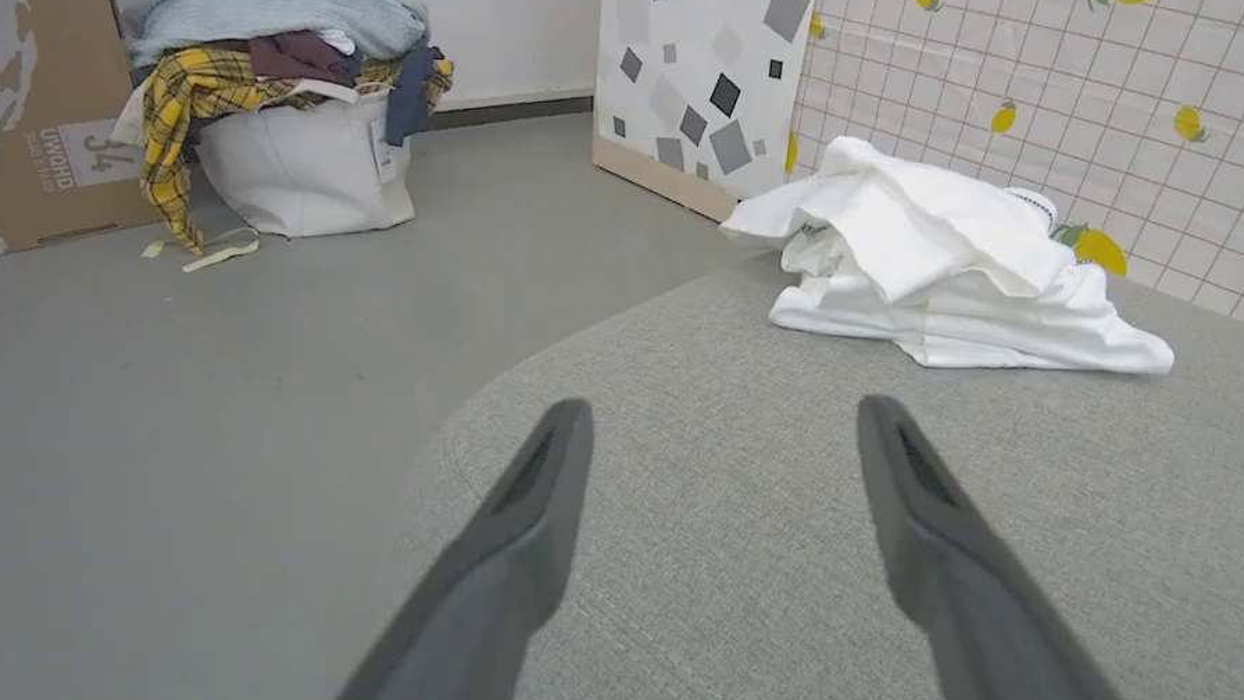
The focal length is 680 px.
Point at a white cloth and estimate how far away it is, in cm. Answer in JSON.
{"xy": [935, 268], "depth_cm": 34.5}
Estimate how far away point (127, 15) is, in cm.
111.2
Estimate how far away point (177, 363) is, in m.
0.89
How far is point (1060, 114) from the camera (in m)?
0.96
